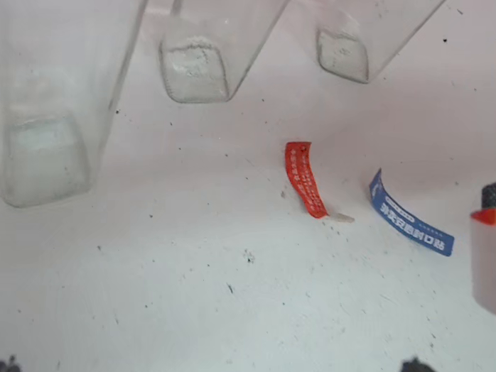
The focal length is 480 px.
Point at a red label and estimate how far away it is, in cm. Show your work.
Position in the image: (300, 148)
Edges: (294, 142), (313, 216)
Apparent size = sqrt((313 - 294)^2 + (216 - 142)^2) = 76 px
Physical size ≈ 5.2 cm
Depth = focal length * physical size / apparent size = 480 * 5.2 / 76 = 32.8 cm
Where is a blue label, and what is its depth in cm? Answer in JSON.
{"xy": [413, 228], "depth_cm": 34.9}
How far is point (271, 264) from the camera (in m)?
0.301
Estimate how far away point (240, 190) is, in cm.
32.3
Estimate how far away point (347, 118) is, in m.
0.393
